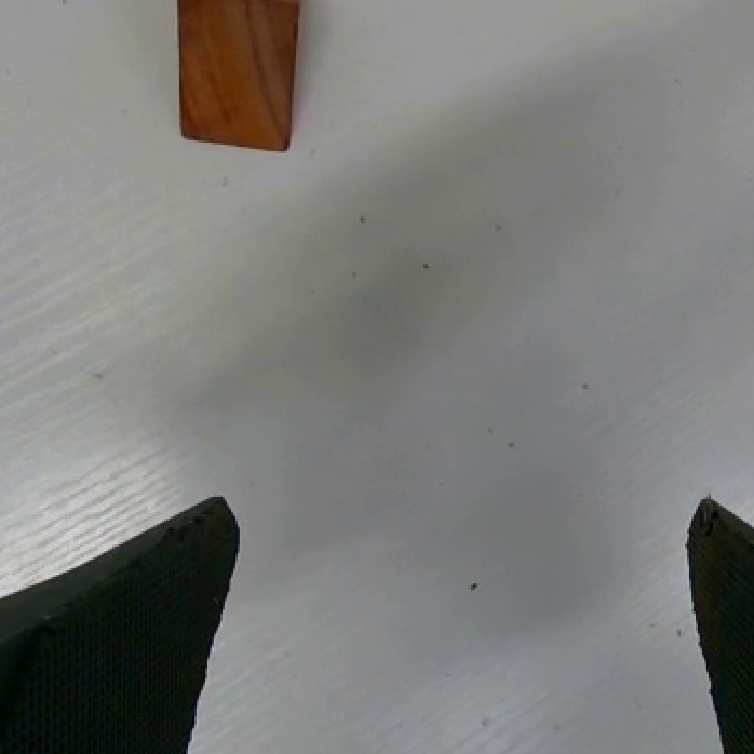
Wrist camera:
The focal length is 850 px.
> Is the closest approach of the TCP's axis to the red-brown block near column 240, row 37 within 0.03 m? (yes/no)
no
